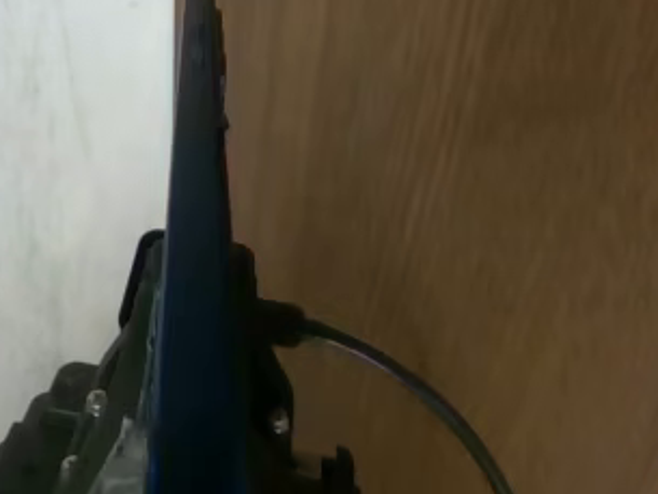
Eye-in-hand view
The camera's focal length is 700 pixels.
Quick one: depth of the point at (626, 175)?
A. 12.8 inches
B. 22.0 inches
A
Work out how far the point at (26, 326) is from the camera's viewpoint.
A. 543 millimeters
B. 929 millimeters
A
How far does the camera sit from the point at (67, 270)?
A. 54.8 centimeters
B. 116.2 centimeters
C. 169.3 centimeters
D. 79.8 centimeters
A
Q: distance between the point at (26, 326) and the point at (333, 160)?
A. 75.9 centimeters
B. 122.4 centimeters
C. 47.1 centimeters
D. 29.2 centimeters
D
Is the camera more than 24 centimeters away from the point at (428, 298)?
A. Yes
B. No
A
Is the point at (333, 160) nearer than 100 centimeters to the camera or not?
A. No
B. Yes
B
